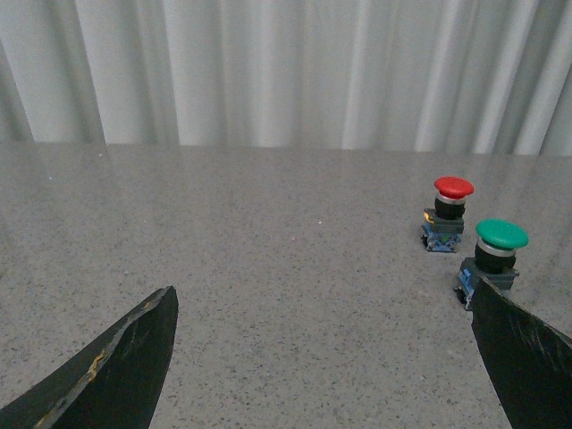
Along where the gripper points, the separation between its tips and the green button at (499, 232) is six inches.
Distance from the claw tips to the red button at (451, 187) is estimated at twelve inches.
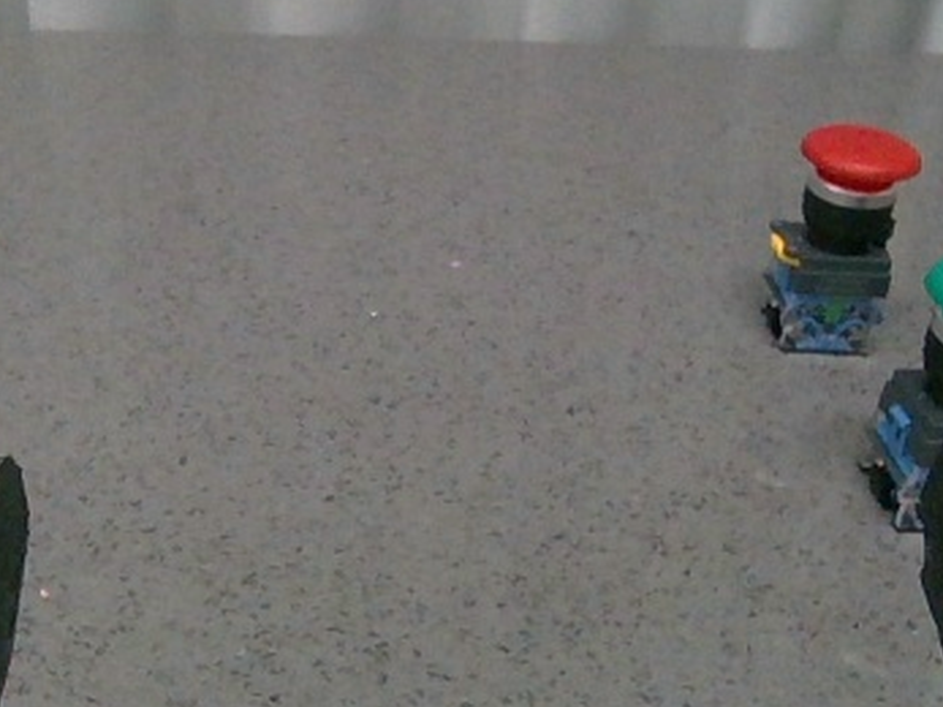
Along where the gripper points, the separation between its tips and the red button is ten inches.
